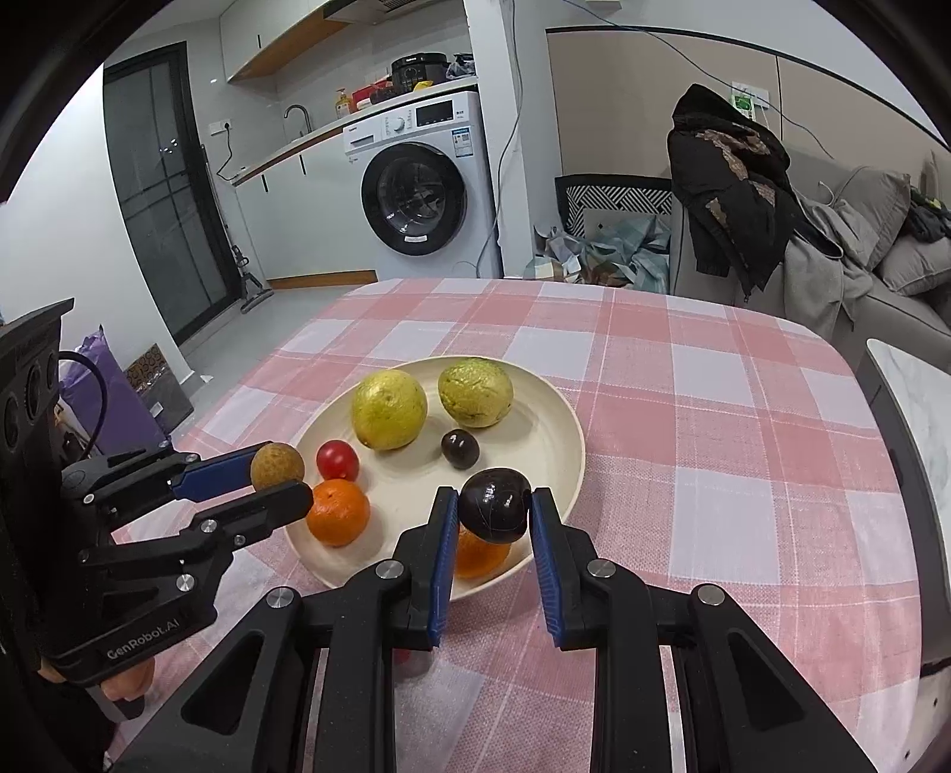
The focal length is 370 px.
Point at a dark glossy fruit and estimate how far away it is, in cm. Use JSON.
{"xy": [493, 497], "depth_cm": 11.3}
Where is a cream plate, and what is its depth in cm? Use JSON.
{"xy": [539, 441], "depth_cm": 23.9}
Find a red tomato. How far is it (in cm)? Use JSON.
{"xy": [338, 460], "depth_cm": 21.8}
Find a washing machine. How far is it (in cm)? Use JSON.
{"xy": [417, 157], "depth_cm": 105.9}
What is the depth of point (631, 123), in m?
1.137
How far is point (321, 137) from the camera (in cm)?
119.7
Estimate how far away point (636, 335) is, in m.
0.327
